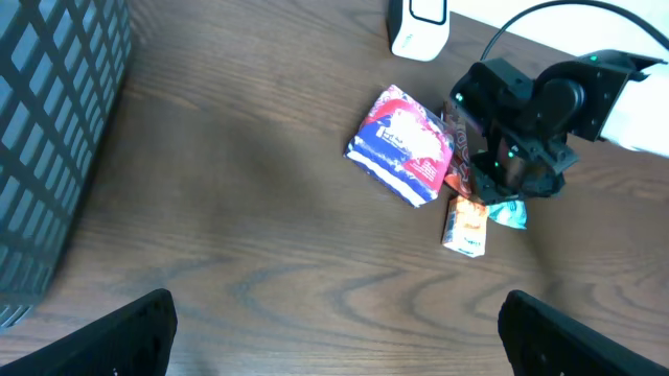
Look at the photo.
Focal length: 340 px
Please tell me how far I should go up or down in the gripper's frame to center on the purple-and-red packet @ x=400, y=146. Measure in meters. Down by 0.080 meters.
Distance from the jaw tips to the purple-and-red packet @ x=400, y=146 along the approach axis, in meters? 0.369 meters.
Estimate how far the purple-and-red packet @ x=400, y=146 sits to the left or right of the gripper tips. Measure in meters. Right by 0.087 meters.
